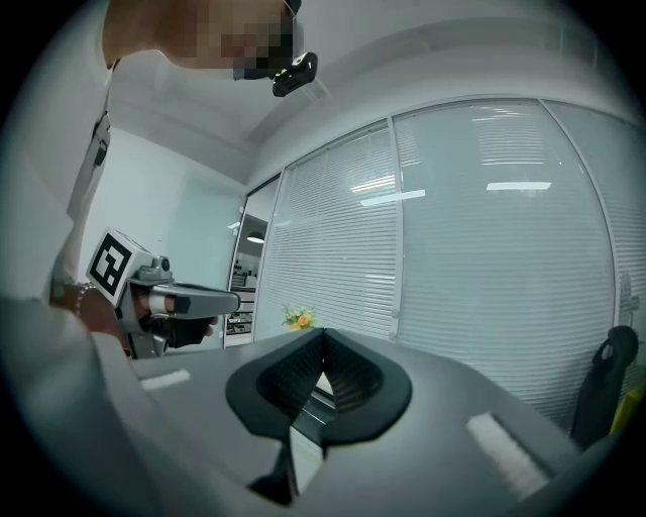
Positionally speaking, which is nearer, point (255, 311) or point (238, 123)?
point (255, 311)

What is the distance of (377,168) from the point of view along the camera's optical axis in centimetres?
78.7

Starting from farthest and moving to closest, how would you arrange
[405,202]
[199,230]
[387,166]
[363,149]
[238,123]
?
[238,123] → [199,230] → [363,149] → [387,166] → [405,202]

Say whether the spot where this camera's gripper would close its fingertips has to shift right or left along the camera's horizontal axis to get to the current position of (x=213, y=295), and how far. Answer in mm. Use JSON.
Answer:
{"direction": "left", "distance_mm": 117}

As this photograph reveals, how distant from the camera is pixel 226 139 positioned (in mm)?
1763

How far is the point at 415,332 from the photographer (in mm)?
509

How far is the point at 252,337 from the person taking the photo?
1.159 m

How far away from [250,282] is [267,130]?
2439 millimetres

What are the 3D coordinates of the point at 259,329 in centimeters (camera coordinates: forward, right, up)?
(111.7, -51.6, -59.9)

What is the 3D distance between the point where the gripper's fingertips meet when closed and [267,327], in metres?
1.152

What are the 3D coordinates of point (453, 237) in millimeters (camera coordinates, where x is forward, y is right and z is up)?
(486, 507, 71)

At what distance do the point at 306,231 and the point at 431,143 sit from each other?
2.972ft

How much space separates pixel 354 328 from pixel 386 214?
57.0 centimetres

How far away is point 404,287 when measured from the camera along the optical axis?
1.893ft

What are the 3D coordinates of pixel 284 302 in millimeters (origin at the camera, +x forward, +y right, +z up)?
(1007, -270, -320)

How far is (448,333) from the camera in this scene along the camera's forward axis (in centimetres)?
43.1

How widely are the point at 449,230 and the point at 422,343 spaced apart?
0.456 meters

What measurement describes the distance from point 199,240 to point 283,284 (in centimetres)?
135.3

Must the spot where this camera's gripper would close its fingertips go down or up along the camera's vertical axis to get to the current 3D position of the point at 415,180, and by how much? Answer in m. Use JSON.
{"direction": "up", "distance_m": 0.416}

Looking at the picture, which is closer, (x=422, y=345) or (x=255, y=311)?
(x=422, y=345)

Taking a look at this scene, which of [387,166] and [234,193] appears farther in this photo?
[234,193]

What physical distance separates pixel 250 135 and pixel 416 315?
3027 millimetres

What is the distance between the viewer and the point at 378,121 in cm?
81.7

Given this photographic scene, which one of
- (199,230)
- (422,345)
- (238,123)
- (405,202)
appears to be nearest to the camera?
(422,345)

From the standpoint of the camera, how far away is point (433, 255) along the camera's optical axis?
20.79 inches

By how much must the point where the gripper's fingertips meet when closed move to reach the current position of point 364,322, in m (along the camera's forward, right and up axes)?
(0.545, 0.196, -0.252)

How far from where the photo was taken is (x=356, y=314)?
68.5cm
